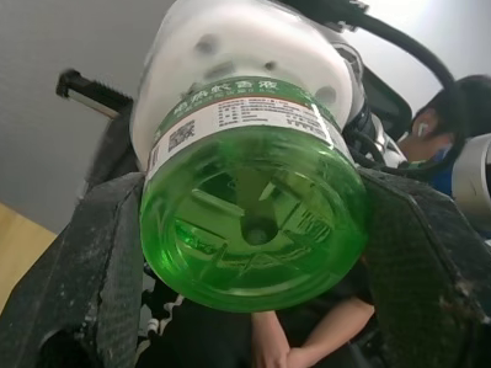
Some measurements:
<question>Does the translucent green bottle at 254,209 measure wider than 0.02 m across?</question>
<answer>Yes</answer>
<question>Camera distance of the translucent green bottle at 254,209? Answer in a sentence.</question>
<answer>Relative to the camera, the translucent green bottle at 254,209 sits at a depth of 9.4 cm.</answer>
